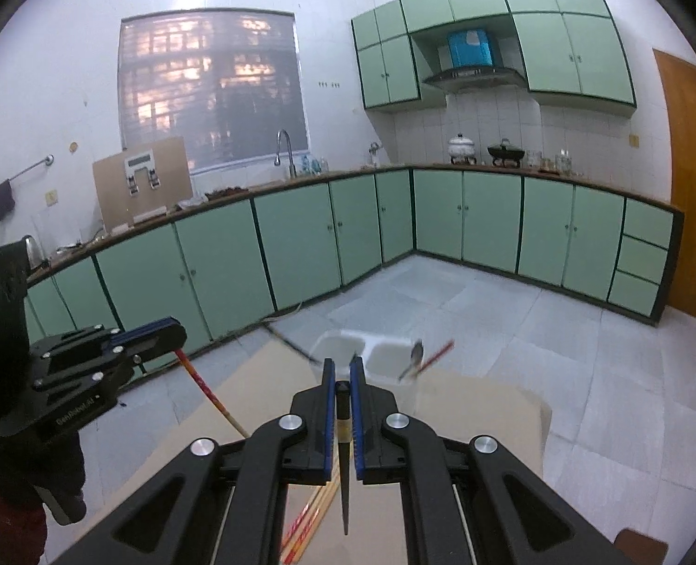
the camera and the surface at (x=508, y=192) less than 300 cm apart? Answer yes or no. yes
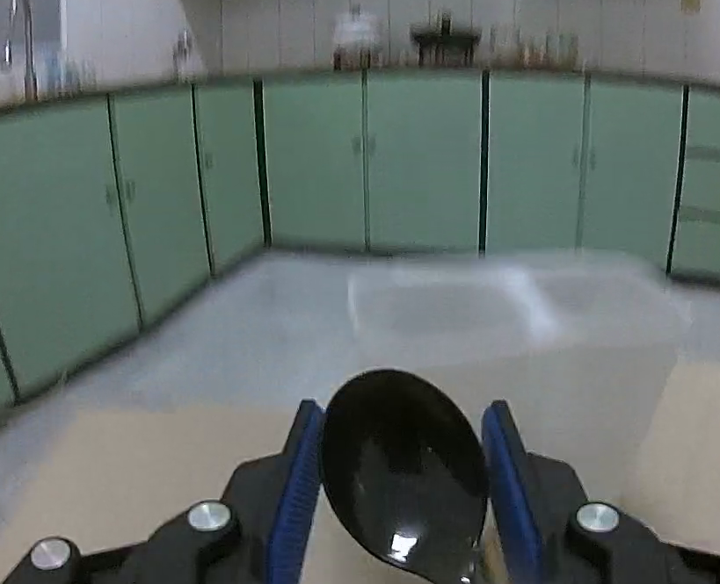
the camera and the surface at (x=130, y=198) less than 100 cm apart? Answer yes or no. no
